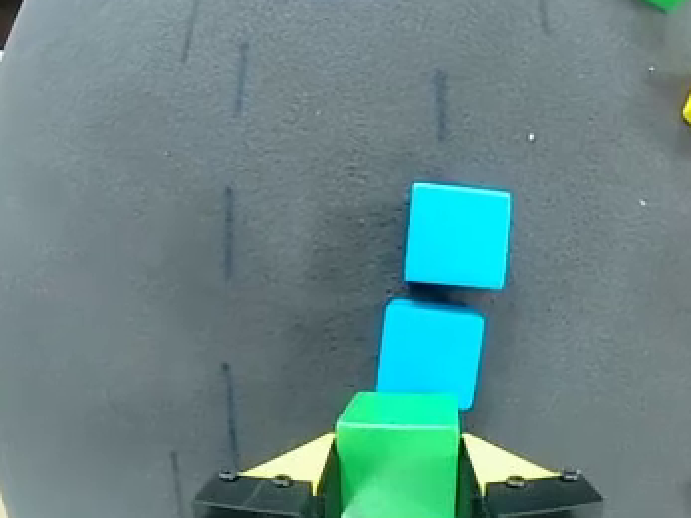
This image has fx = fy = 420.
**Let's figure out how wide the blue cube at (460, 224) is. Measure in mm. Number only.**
31

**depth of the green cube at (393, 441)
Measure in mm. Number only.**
97

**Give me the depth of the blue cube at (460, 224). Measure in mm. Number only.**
124

